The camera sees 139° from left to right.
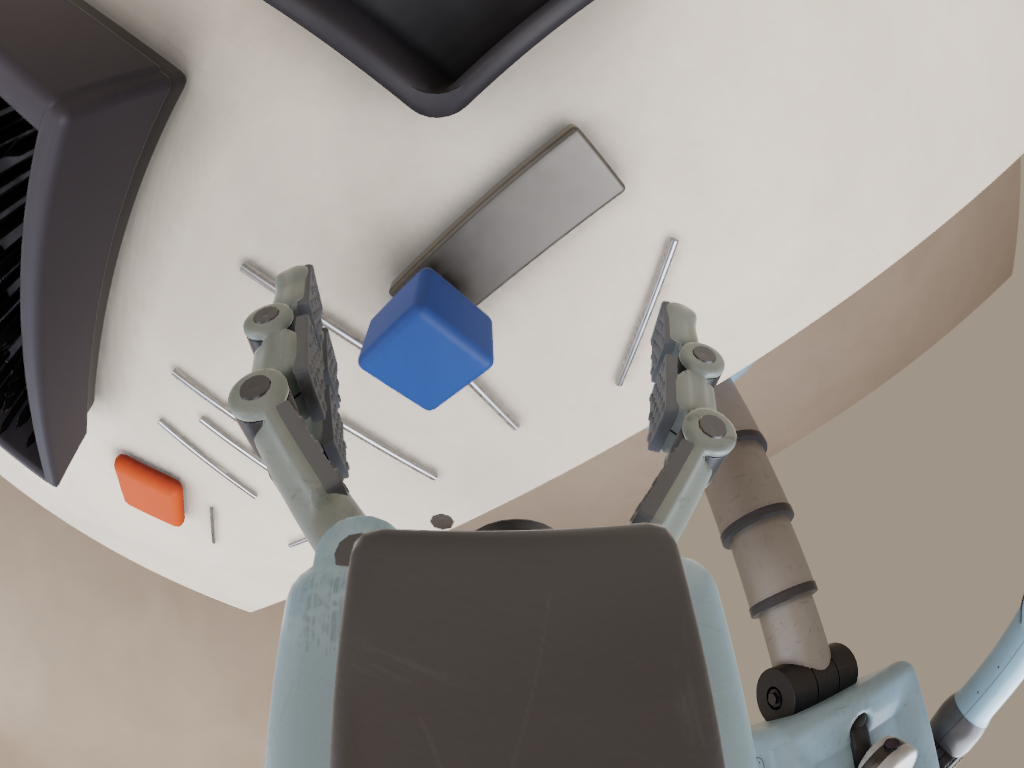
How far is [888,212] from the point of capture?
0.209 metres

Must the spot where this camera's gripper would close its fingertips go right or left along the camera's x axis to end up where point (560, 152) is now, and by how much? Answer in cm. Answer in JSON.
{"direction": "right", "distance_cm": 3.0}

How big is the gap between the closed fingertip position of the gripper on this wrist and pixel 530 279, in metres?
0.114

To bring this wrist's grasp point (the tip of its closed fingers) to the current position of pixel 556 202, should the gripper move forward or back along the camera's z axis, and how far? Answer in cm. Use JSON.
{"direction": "forward", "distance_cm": 5.8}

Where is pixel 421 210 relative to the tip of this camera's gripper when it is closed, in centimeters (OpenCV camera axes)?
(-4.3, -7.1, 7.0)

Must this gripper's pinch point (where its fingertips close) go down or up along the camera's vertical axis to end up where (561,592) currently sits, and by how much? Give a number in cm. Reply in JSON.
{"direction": "down", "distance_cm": 4.1}

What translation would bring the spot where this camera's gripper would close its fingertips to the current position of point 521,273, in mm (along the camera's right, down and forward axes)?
(12, -43, 102)

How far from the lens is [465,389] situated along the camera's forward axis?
310mm

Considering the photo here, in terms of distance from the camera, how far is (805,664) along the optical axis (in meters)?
0.412

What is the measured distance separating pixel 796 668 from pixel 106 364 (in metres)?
0.905

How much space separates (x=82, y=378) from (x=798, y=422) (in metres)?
2.177

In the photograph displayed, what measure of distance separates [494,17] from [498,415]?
10.38 inches

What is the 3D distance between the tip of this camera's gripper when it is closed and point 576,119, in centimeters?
12.4

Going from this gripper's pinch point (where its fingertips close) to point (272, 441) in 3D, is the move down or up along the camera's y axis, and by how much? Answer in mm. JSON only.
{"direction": "down", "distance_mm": 35}

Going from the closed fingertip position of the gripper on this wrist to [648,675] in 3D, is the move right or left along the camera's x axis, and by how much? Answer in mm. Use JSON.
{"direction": "right", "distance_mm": 18}

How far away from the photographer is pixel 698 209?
0.219 meters

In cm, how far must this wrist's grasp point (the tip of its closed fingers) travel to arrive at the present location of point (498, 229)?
8.9

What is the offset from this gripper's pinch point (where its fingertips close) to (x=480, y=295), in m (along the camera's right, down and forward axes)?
(-0.011, -0.028, 0.095)

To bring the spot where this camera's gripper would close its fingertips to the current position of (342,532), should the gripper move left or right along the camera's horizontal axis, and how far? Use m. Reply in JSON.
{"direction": "left", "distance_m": 0.020}

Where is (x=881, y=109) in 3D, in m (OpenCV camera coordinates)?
(0.242, -0.180, 0.157)
